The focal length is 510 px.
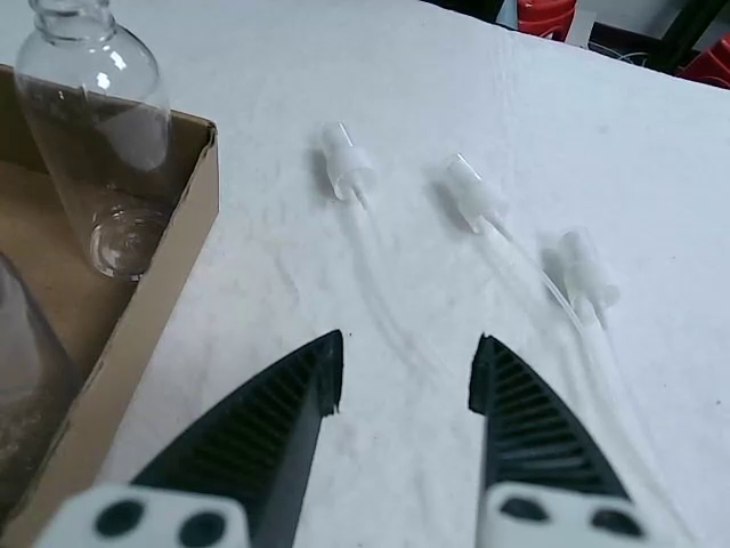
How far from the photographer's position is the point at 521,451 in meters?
0.09

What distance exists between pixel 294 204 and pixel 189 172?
5.4 centimetres

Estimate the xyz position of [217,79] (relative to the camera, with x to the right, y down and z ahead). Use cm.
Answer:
(-9.2, -11.3, 30.0)

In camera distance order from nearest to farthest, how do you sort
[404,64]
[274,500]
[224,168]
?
1. [274,500]
2. [224,168]
3. [404,64]

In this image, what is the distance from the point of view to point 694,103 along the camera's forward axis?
1.286 ft

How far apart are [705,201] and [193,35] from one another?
1.108ft

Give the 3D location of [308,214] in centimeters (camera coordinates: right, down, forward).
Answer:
(-3.4, -3.0, 25.8)

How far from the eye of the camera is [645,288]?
276 mm

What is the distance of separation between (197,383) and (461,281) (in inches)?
5.09

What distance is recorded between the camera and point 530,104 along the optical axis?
34.9 cm

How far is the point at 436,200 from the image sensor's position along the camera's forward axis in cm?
28.1

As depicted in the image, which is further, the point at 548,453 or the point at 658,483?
the point at 658,483

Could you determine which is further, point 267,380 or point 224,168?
point 224,168

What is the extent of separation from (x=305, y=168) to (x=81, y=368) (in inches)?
5.59

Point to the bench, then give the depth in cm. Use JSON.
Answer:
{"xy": [343, 69], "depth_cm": 33.1}

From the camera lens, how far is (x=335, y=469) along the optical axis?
0.19 m

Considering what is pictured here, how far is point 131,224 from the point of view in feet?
0.65

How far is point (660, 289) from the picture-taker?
278 millimetres
